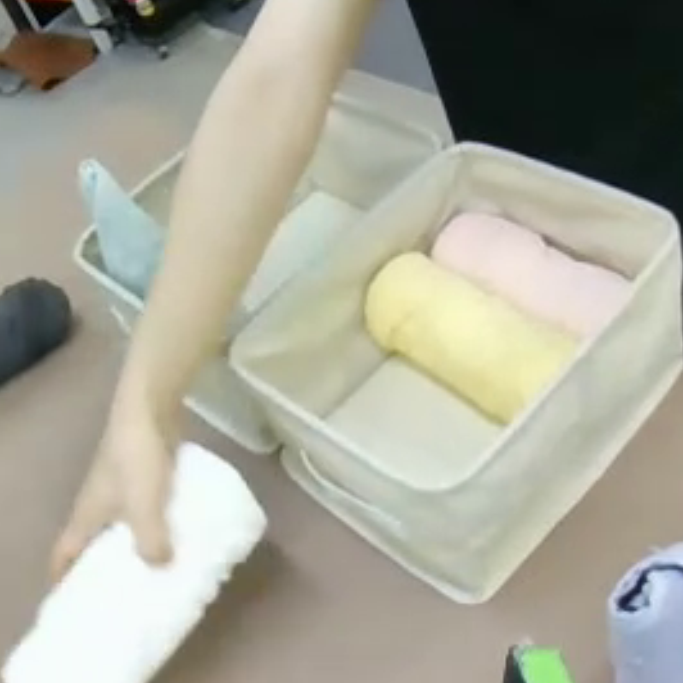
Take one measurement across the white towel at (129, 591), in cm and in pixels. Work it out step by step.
Actual size ≈ 9.1 cm
Opposite edges: (83, 555), (186, 635)
Size in pixels = √((186 - 83)² + (635 - 555)²) = 130 px
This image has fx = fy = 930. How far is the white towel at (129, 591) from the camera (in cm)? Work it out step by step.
Depth = focal length × actual size / size in pixels = 930 × 9.1 / 130 = 65.1 cm
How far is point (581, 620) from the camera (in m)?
0.602
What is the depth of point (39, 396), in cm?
91.5
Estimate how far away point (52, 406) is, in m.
0.902
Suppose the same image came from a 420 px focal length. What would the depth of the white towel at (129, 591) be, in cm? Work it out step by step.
Depth = focal length × actual size / size in pixels = 420 × 9.1 / 130 = 29.4 cm
